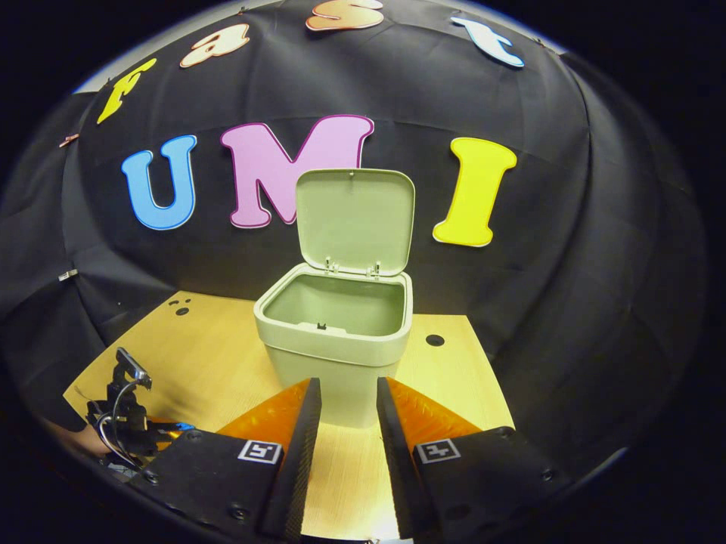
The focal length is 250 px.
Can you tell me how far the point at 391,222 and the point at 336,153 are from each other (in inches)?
9.15

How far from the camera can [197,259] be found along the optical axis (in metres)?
0.633

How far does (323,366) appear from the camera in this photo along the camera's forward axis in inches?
10.98

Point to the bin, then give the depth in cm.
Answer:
(336, 347), 25.8 cm

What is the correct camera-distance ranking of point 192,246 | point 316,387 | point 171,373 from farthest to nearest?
point 192,246, point 171,373, point 316,387

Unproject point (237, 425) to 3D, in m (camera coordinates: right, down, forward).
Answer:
(-0.057, 0.080, 0.079)

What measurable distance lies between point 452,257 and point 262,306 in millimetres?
472

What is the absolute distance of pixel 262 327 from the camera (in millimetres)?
275

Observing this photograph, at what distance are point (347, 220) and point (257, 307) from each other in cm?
21.0

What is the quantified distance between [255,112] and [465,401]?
85.5cm

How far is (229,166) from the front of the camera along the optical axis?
0.463 metres

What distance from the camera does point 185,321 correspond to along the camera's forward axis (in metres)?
0.636

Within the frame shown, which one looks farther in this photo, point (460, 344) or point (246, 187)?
point (460, 344)

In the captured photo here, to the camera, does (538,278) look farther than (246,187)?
Yes

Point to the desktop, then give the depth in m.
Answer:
(218, 355), 0.523 m

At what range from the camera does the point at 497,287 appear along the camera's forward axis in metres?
0.632

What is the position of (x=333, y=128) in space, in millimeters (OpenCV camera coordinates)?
(-55, -343, 421)

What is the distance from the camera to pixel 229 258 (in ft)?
2.051

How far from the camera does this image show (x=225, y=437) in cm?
6.0
